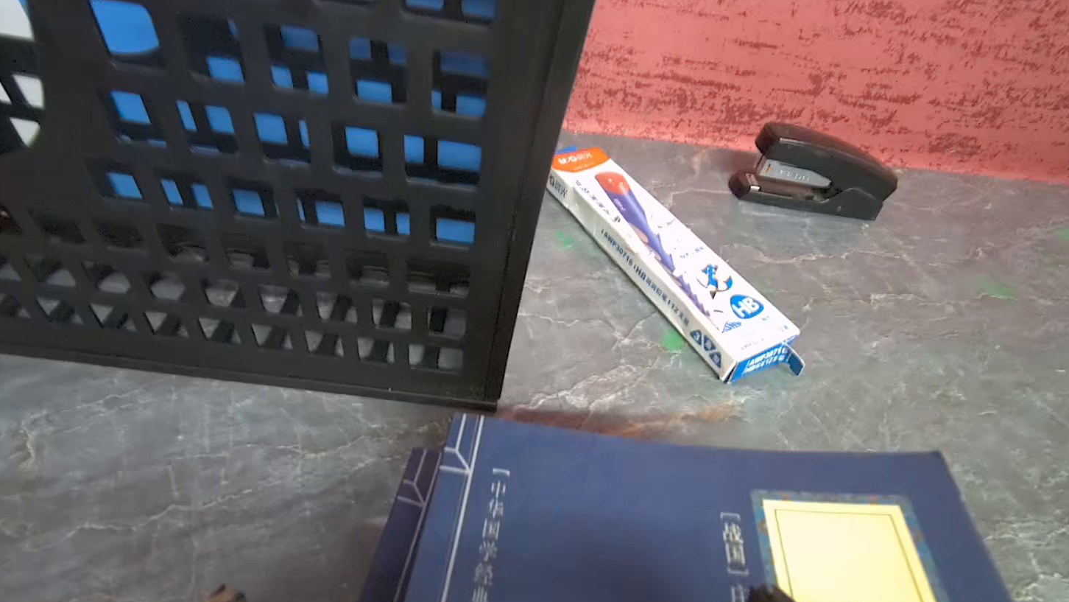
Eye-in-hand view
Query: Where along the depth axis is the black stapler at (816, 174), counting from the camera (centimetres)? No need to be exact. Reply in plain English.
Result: The camera sees the black stapler at (816, 174) at a depth of 35 centimetres.
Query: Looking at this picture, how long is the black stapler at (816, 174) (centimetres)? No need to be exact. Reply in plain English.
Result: At its longest, the black stapler at (816, 174) measures roughly 10 centimetres.
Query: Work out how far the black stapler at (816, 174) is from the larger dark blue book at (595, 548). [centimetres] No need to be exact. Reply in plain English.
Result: Straight-line distance, the black stapler at (816, 174) to the larger dark blue book at (595, 548): 34 centimetres.
